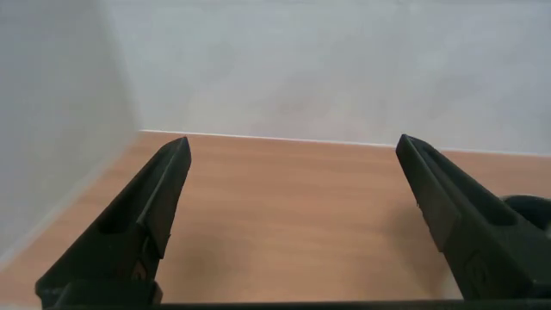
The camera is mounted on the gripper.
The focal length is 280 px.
Compute the norm of the vector from the point at x=236, y=219 to the point at x=83, y=176.
(A) 102.3 cm
(B) 21.1 cm
(C) 46.5 cm
(D) 9.6 cm
(C) 46.5 cm
Compute the norm of the vector from the point at x=399, y=275 to the point at x=269, y=52.
(A) 63.8 cm
(B) 35.5 cm
(A) 63.8 cm
Compute the norm of the vector from the point at x=256, y=70 to the point at x=44, y=52.
(A) 229.0 cm
(B) 484.0 cm
(C) 108.4 cm
(D) 51.3 cm
(D) 51.3 cm
